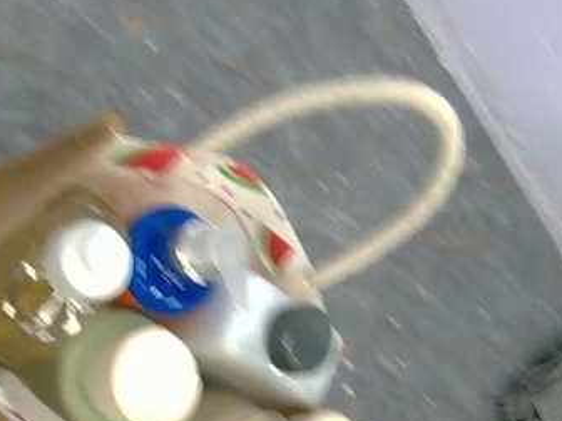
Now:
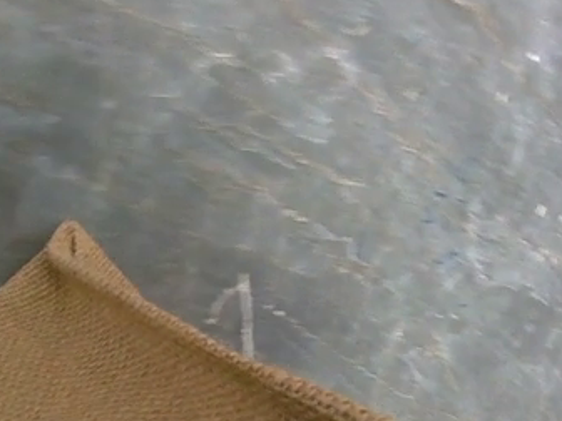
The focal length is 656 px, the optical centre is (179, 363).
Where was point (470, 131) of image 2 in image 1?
[263, 137]
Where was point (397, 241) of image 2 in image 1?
hidden
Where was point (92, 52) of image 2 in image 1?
[44, 88]
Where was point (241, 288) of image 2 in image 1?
hidden
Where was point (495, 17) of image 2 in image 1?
[260, 77]
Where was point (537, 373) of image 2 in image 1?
[360, 298]
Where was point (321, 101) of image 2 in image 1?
[169, 116]
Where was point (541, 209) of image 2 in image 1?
[324, 186]
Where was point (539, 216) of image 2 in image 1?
[324, 190]
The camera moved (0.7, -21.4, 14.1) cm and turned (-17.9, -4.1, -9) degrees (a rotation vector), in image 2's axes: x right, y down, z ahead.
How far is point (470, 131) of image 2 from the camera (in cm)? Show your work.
In image 1: (263, 137)
Lens distortion: small
Corrected for the turn = (263, 137) rotated by (17.9, 4.1, 9) degrees = (391, -110)
Shift in y = -110 - 131 = -241 px
Pixels from centre = -110 - 363 = -473 px
Depth = (focal length * move down - pixels from centre * move ahead) / shift = (656 * (-21.4) - (-473) * 14.1) / (-241) = (-14038.4 - (-6669.3)) / (-241) = -7369.1 / (-241) = 30.6 cm
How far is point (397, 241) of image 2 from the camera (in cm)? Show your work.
In image 1: hidden, so can't triangulate
Depth ~ 30.9 cm
